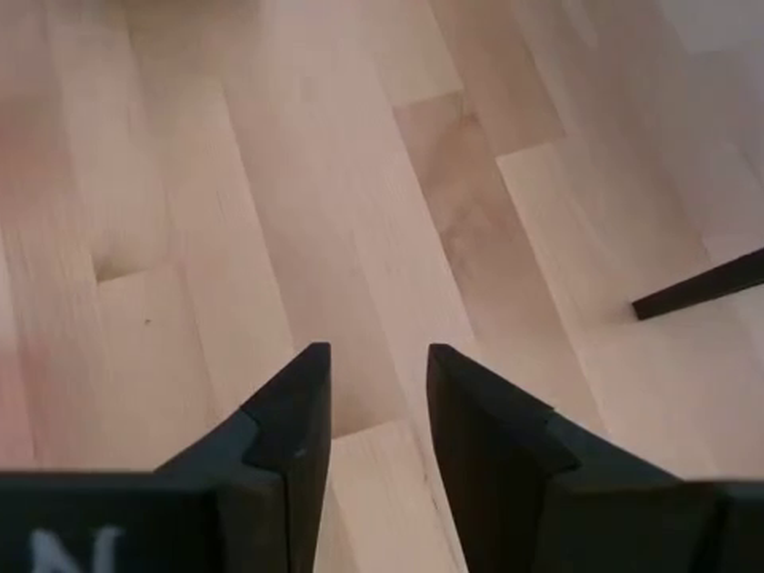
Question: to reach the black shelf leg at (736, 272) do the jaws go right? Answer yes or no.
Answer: yes

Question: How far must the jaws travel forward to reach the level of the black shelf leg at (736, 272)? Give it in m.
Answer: 0.106 m

